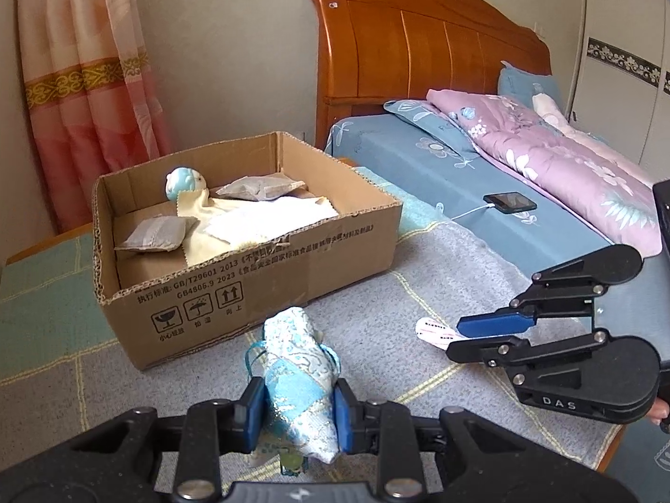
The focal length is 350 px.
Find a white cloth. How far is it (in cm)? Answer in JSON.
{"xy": [255, 222], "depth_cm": 34.7}
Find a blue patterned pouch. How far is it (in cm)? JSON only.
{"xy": [302, 369], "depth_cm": 14.1}
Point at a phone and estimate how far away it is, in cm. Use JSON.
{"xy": [510, 202], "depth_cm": 70.0}
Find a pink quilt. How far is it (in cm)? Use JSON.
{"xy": [507, 130], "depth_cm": 88.6}
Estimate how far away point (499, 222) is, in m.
0.660
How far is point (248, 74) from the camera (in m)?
1.030
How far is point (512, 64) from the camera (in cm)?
127.3
